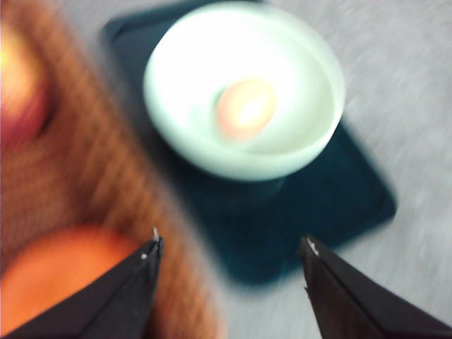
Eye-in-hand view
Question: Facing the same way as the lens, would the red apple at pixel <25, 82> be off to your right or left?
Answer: Left.

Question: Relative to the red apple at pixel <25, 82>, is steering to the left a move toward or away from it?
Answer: Toward.

